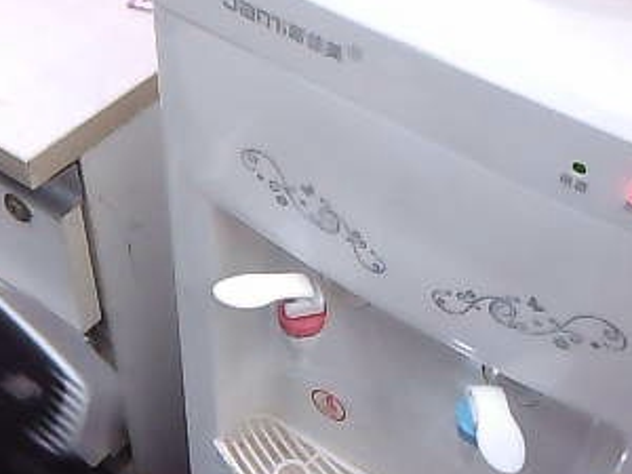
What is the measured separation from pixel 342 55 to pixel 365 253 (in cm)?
10.1

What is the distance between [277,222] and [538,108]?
0.166 m

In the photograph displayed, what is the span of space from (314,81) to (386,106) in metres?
0.034

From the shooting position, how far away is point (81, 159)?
62.2cm

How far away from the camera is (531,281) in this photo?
0.380 metres

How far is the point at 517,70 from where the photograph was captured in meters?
0.331

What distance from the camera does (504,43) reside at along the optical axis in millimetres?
339

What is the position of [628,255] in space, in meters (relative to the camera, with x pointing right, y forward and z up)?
(0.114, 0.345, -0.007)

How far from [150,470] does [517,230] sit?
25.18 inches

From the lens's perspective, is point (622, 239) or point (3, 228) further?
point (3, 228)

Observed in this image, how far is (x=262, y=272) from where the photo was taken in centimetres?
50.4

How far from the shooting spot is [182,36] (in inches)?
16.65

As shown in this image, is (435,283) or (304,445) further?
(304,445)

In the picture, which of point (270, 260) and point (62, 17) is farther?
point (62, 17)

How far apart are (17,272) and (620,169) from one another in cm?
52.1

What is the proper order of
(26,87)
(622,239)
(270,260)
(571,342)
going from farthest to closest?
(26,87), (270,260), (571,342), (622,239)

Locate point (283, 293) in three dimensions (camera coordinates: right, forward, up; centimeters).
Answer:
(-1.6, 47.2, -2.8)

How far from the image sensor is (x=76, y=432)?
283mm

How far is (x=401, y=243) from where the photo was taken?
1.356ft

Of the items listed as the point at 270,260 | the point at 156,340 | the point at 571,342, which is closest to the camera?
the point at 571,342

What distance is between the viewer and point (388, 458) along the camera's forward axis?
24.24 inches

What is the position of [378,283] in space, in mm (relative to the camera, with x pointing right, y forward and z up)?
(28, 438, -21)

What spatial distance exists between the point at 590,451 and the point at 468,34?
217 mm
